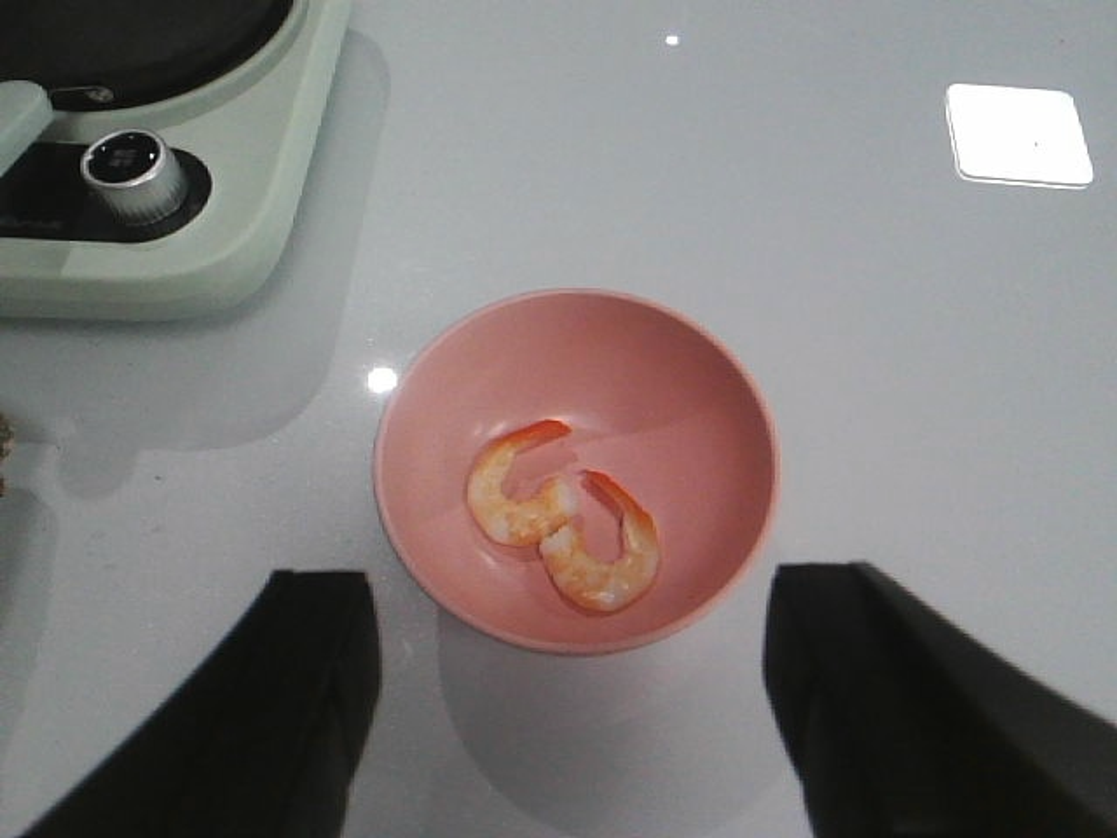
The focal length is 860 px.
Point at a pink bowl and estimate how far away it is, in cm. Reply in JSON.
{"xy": [669, 418], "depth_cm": 33.3}
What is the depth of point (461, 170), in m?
0.434
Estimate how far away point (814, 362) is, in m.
0.375
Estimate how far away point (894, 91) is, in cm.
46.1
